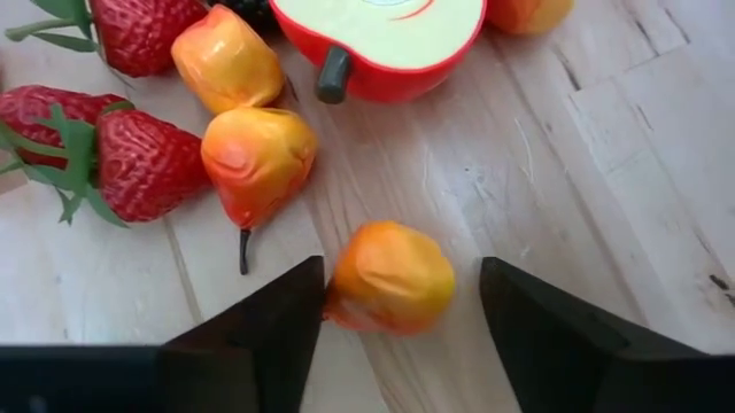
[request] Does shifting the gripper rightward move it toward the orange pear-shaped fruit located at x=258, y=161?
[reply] No
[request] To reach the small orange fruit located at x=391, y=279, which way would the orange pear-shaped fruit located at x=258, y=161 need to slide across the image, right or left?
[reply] Right
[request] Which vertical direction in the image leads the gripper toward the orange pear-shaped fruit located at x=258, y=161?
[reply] Up
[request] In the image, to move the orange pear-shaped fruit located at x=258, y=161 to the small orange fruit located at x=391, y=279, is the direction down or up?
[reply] Down
